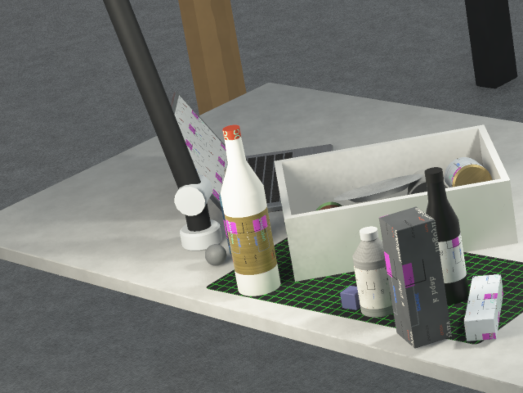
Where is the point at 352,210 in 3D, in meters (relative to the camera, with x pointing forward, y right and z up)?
(3.741, 0.159, -0.024)

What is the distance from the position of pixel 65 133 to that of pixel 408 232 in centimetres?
361.9

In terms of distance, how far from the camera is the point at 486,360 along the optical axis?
3.373 metres

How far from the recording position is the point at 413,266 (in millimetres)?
3408

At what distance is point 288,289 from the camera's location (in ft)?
12.322

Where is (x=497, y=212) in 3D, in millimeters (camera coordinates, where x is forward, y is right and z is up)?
(3758, 414, -28)

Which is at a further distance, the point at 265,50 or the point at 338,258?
the point at 265,50

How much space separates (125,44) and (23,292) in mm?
1960

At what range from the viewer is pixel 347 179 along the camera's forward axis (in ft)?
13.214

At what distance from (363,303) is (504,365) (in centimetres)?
33.5

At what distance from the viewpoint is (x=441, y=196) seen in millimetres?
3533

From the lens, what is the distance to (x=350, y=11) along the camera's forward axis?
25.081 ft

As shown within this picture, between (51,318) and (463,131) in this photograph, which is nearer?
(463,131)

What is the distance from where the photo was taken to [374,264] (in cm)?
355.3

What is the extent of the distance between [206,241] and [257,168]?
0.373m

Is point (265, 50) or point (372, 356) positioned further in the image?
point (265, 50)

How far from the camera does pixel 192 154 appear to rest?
13.656ft
